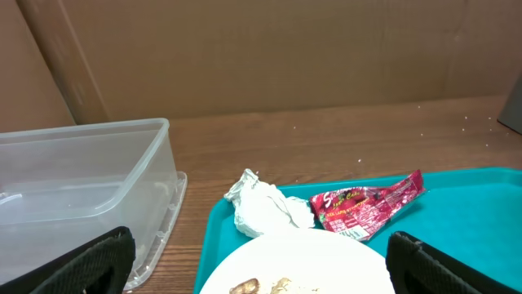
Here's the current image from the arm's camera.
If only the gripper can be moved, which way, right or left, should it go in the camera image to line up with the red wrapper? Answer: right
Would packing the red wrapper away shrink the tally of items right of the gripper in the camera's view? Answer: yes
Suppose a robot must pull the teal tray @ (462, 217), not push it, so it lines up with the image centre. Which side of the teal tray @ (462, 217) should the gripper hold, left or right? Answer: left
